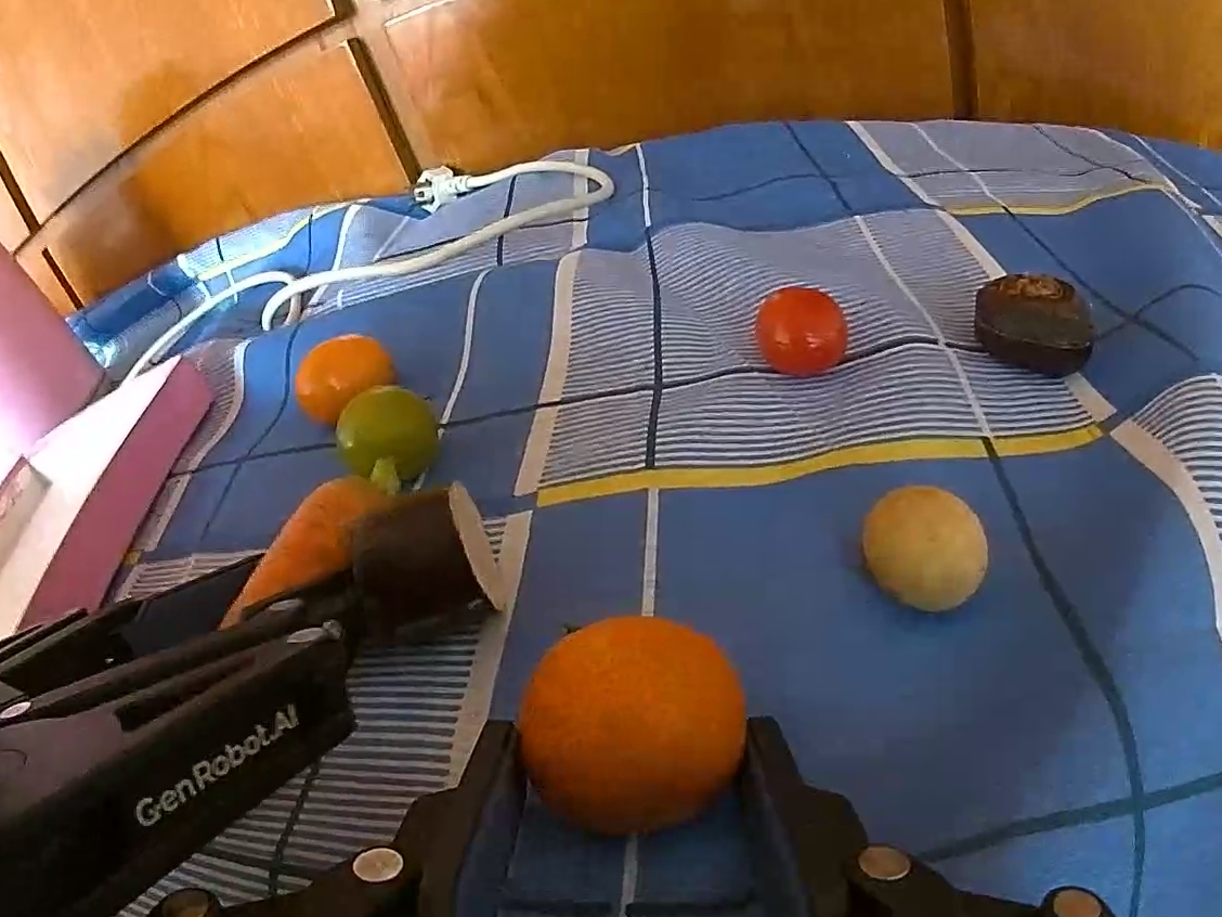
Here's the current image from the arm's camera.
Cropping away the lower part of the picture bit by bit, which of the dark brown fruit at (1034,324) or the orange at (633,725) is the last to remain?
Answer: The dark brown fruit
Suppose a person claims the red tomato at (801,330) is closer to the lens than the pale round fruit at (925,549). Is that person wrong or right?
Answer: Wrong
With fake shallow focus locked on the nearest part of the scene, which of the dark brown fruit at (1034,324) or the orange at (633,725) would look softer?
Answer: The dark brown fruit
Which way should the red tomato at (801,330) slide to get farther from the centre of the photo, right or left?
Answer: Right
If this photo were mirrored horizontally, would the red tomato at (801,330) appear to the left or right of the dark brown fruit at (1034,324)?
Answer: Right
To push the orange at (633,725) toward the pale round fruit at (925,549), should I put my hand on the left or right side of the orange at (633,725), as seen from the camera?
Answer: Left
